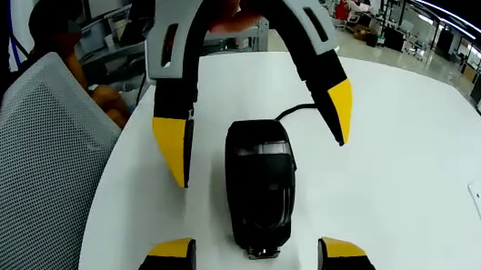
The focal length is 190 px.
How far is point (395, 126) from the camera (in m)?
0.27
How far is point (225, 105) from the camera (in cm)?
28.6
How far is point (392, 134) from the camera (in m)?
0.25
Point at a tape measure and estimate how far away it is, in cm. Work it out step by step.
Position in the image: (260, 184)
Edge pixels: (226, 190), (294, 188)
Apparent span = sqrt((294 - 226)^2 + (190 - 188)^2) = 68 px
Physical span: about 4.3 cm
Depth = focal length * physical span / apparent span = 190 * 4.3 / 68 = 12.0 cm
